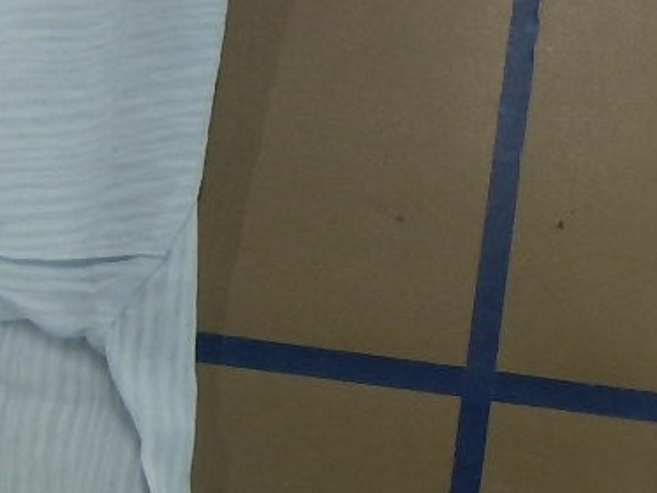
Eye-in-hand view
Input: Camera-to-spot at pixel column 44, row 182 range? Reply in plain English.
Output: The image puts the spot at pixel column 44, row 182 at a depth of 0.277 m.
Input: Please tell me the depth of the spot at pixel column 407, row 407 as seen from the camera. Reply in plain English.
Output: From the viewpoint of this photo, the spot at pixel column 407, row 407 is 0.262 m away.
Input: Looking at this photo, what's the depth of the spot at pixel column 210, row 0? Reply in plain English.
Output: The camera sees the spot at pixel column 210, row 0 at a depth of 0.277 m.
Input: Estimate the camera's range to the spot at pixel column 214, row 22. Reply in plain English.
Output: By my estimate, the spot at pixel column 214, row 22 is 0.276 m from the camera.
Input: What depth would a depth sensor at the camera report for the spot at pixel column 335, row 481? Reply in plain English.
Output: The distance from the camera to the spot at pixel column 335, row 481 is 0.260 m.
